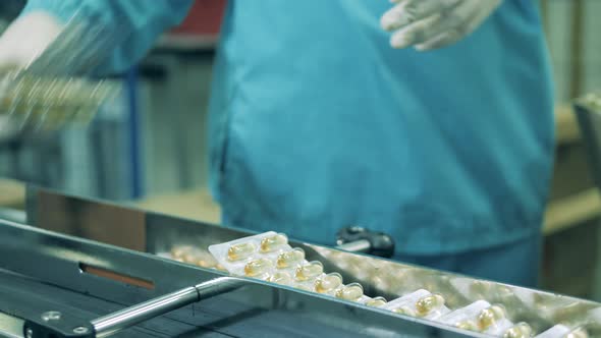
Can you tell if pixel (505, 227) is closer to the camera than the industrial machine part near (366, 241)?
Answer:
no
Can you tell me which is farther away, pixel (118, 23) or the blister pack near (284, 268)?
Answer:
pixel (118, 23)
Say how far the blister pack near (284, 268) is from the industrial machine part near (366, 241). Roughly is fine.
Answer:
roughly 9 cm
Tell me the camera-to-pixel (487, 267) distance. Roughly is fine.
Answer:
roughly 118 cm
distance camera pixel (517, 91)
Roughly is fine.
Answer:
roughly 118 cm
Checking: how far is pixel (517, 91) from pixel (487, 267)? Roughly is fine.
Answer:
roughly 19 cm
